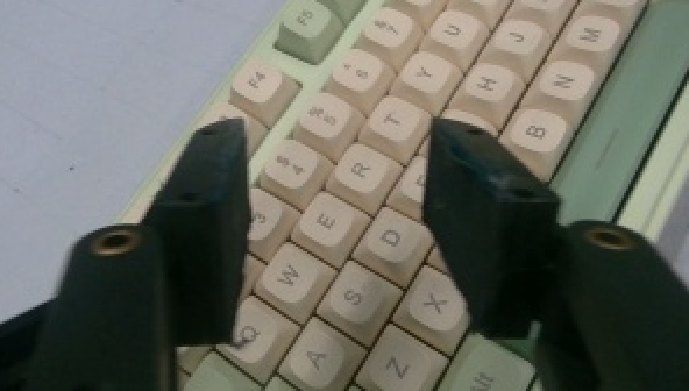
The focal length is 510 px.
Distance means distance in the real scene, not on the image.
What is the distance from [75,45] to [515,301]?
0.832 feet

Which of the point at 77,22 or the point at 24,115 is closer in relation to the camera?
the point at 24,115

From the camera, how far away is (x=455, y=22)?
0.17 metres

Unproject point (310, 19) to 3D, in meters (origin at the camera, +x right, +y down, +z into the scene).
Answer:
(-0.012, -0.060, 0.171)

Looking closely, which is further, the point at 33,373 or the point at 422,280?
the point at 422,280

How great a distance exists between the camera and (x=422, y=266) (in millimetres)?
140

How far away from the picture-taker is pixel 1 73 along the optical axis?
0.832 ft

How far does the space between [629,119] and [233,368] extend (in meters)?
0.13

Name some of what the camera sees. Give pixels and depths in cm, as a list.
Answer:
- keyboard [564, 64]: 15.3 cm

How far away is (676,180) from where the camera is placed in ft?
0.47

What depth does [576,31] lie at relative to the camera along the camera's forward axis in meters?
0.16

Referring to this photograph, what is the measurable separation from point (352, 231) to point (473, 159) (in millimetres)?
59

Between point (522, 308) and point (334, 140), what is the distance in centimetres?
8.4

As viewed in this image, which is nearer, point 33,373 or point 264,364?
point 33,373

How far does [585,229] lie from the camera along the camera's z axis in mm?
82

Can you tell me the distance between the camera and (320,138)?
0.15 m

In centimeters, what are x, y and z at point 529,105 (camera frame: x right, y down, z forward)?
(5.4, -2.7, 15.3)

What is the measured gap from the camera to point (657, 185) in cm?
14.1
